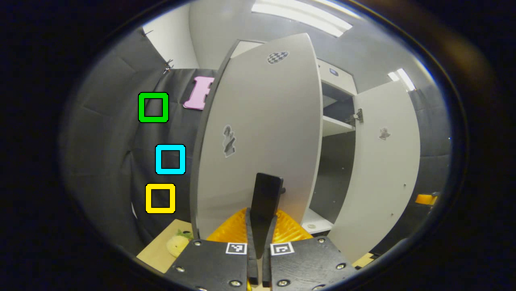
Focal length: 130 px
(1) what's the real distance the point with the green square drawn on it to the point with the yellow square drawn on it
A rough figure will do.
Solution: 64 cm
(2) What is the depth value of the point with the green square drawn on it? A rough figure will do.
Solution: 60 cm
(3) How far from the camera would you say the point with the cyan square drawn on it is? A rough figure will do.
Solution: 60 cm
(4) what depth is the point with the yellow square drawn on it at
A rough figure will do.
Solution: 53 cm
